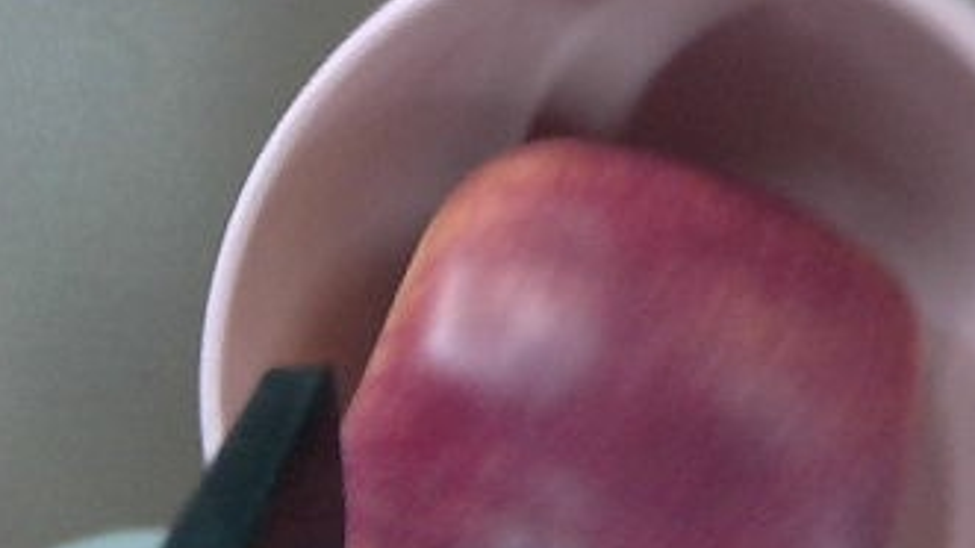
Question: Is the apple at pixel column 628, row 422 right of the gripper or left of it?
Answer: Left.

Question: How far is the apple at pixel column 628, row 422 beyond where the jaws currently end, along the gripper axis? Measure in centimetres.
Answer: 0.8 cm.

